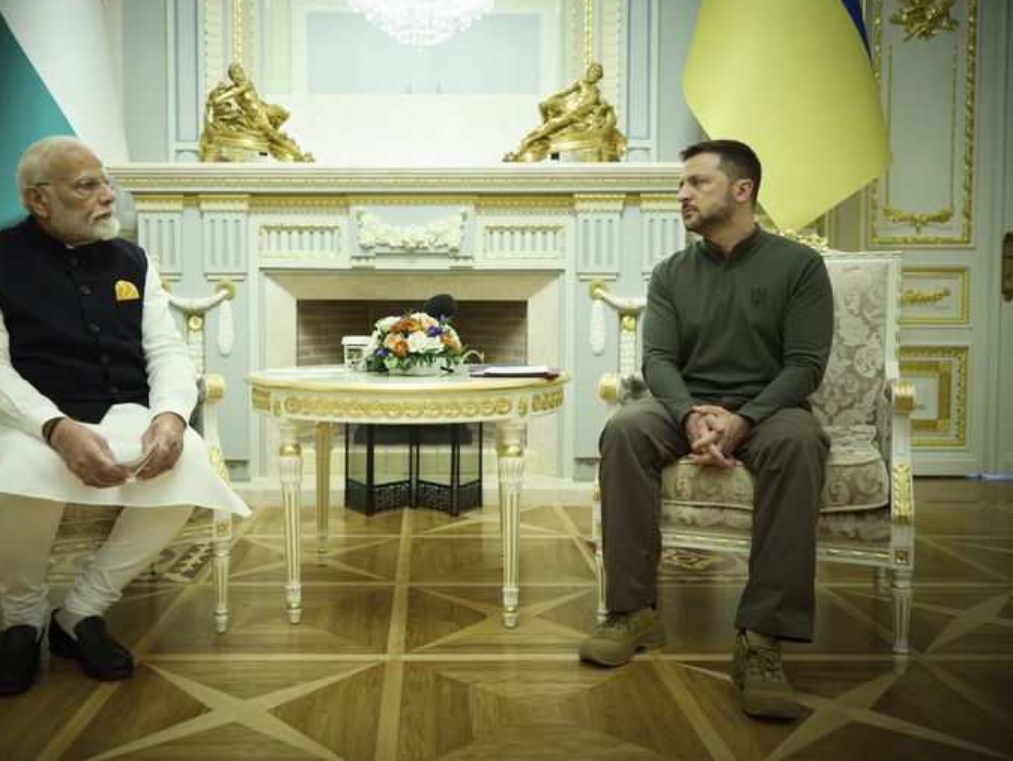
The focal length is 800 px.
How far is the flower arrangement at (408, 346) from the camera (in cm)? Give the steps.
Opposite edges: (364, 355), (466, 355)
Real span ≈ 30.0 cm
Apparent span = 466 - 364 = 102 px
Depth = focal length * real span / apparent span = 800 * 30.0 / 102 = 235.3 cm
